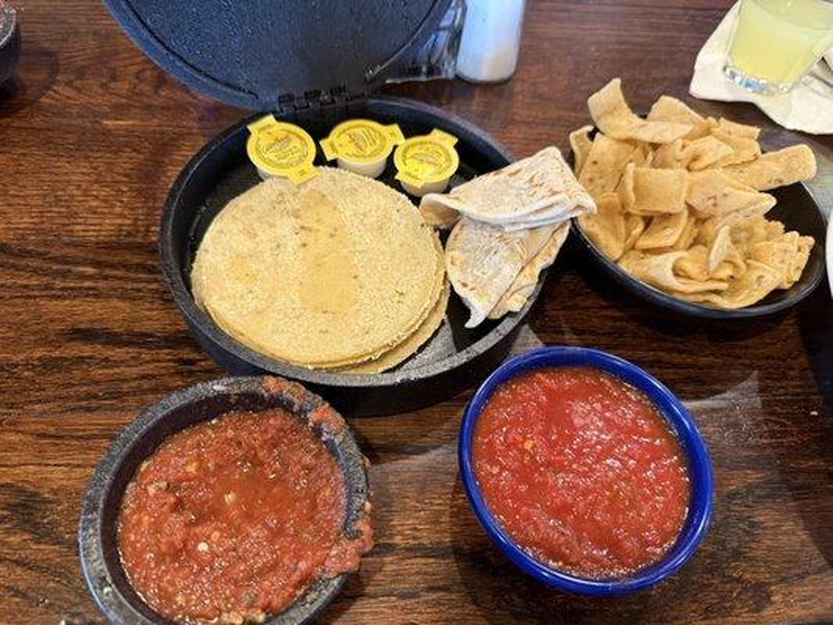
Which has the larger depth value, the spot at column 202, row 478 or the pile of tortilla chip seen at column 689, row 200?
the pile of tortilla chip seen at column 689, row 200
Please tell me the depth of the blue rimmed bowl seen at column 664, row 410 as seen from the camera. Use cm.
approx. 59.7 cm
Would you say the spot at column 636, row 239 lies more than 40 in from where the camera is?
no
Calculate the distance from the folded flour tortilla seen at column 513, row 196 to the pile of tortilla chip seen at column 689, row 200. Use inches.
approx. 4.1 in
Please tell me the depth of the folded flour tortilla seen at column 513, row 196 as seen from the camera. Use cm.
approx. 66.3 cm
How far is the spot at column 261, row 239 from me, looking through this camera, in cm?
approx. 68.0 cm
